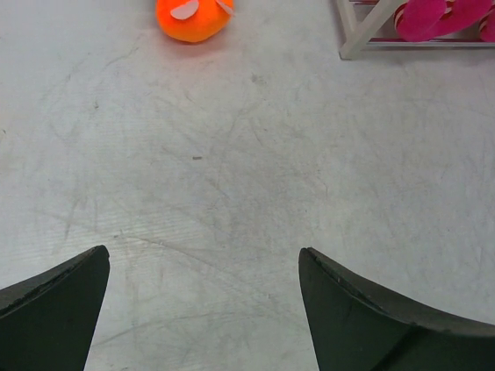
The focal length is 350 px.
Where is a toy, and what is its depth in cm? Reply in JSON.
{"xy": [190, 21], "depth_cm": 35.9}
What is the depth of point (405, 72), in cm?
46.9
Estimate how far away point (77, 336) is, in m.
0.115
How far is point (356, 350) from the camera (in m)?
0.088
